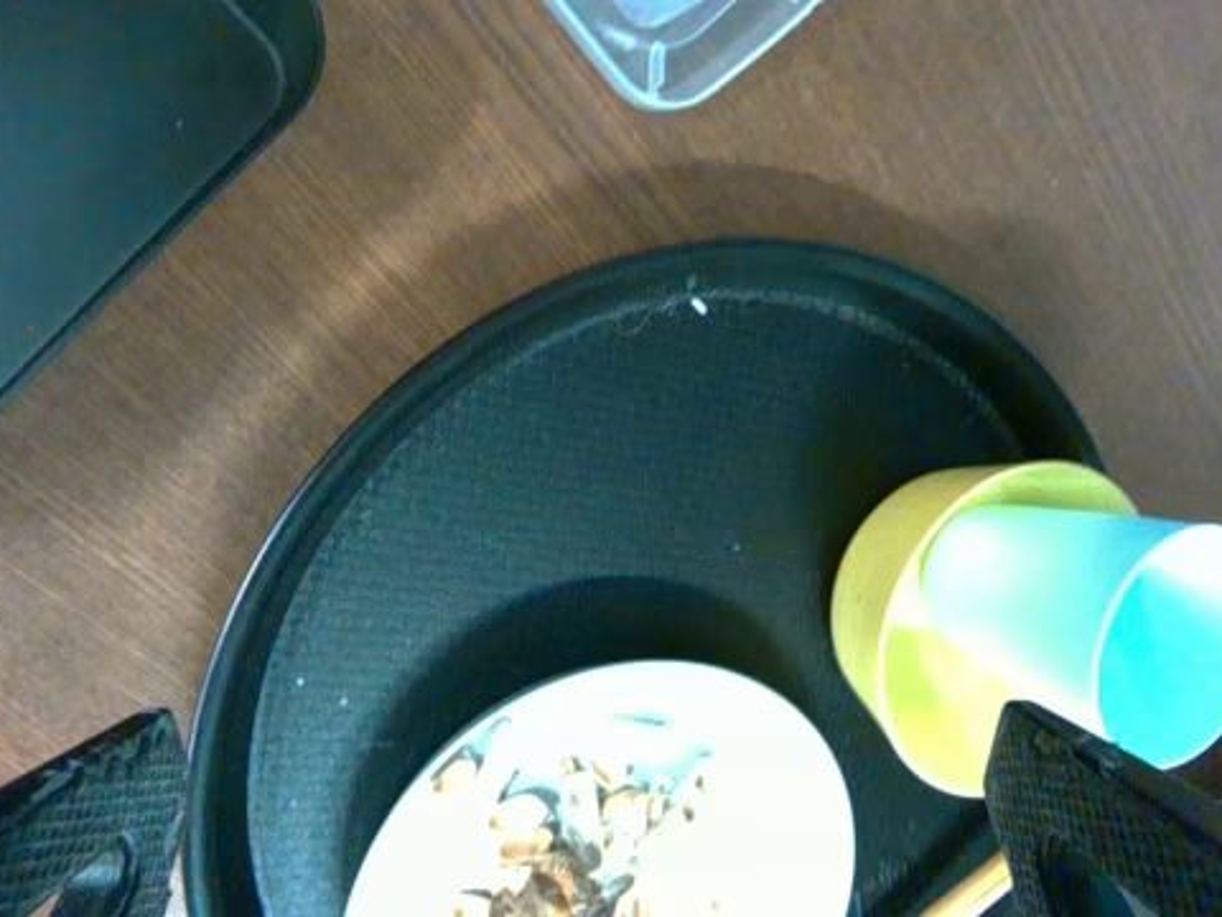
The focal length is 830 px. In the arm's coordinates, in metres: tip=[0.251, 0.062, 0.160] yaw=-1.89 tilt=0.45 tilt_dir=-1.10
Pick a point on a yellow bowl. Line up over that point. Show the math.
Yellow bowl: pixel (935, 699)
Spot straight below the gripper: (414, 490)
Offset right in the picture: about 0.179 m
Offset up in the picture: about -0.079 m
Picture right, in the arm's axes = (cos(yaw), sin(yaw)) = (cos(-1.89), sin(-1.89)) = (-0.314, -0.949)
Picture up, in the arm's axes = (-sin(yaw), cos(yaw)) = (0.949, -0.314)
Move = offset right * picture right + offset up * picture up = 0.179 * (-0.314, -0.949) + (-0.079) * (0.949, -0.314) = (-0.131, -0.145) m
Goal = tip + move = (0.251, 0.062) + (-0.131, -0.145) = (0.120, -0.083) m
Distance to move = sqrt((-0.131)^2 + (-0.145)^2) = 0.195 m
Lined up to begin with (within 0.02 m)? 0.195 >= 0.02, so no
